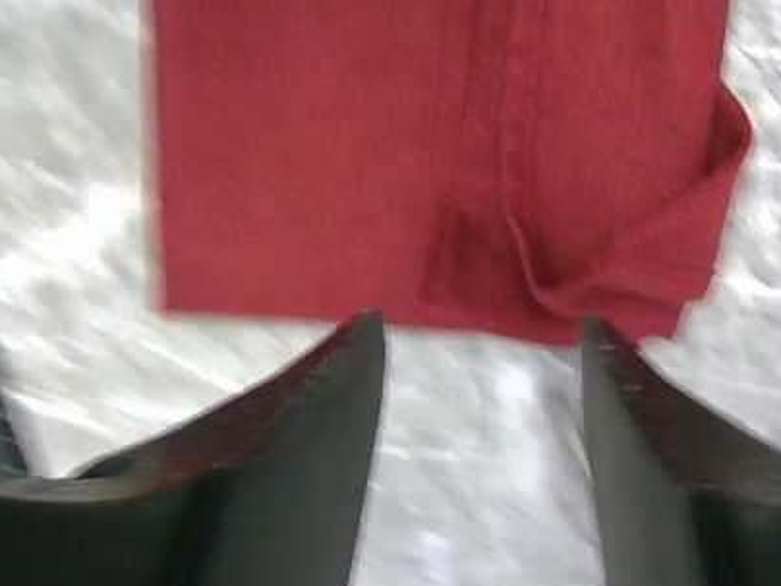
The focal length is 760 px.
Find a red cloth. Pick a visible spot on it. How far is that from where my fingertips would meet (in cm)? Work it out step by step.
Where the fingertips would meet: at (478, 334), depth: about 14.9 cm
Red cloth: at (445, 109), depth: about 23.4 cm
Ahead = object depth - fingertip depth = 23.4 - 14.9 = 8.5 cm
Right of the fingertips: about -1.3 cm
Down from the fingertips: about -5.8 cm
Distance = sqrt(ahead^2 + right^2 + down^2) = sqrt(8.5^2 + (-1.3)^2 + (-5.8)^2) = 10.4 cm
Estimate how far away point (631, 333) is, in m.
0.246
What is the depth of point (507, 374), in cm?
26.0
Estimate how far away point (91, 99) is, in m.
0.242
